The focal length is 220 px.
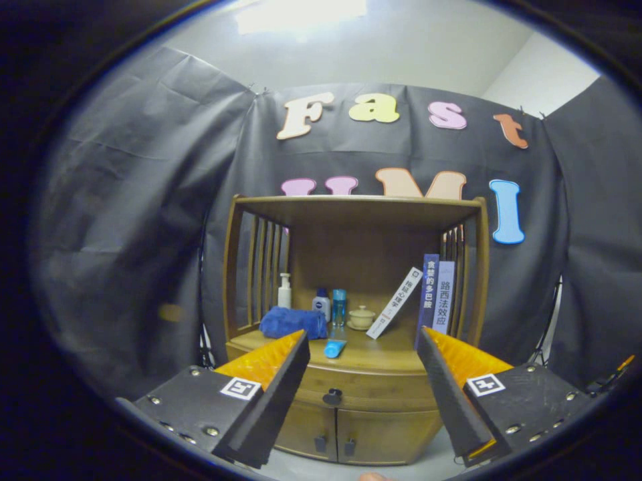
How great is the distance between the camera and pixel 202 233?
832 millimetres

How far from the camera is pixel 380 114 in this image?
0.878 meters

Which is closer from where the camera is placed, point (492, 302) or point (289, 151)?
point (492, 302)

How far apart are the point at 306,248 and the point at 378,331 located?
1.353 ft

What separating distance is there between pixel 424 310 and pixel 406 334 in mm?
181

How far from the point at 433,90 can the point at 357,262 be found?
47.17 inches

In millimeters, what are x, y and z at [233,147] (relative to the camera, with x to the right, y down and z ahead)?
(-458, -520, 932)

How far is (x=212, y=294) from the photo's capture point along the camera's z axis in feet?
2.560

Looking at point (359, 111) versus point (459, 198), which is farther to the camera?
point (359, 111)

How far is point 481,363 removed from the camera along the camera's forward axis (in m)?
0.069

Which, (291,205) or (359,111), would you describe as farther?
(359,111)

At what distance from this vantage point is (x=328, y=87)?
1012 mm

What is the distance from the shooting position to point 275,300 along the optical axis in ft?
2.259

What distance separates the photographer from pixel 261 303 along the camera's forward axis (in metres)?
0.600

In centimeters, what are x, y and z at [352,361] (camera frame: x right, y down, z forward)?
(5.3, 28.9, 38.7)

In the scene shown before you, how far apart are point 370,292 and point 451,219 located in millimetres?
378

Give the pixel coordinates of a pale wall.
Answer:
(360,60)

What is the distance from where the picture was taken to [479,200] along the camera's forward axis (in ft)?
1.126

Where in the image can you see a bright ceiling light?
(301,13)
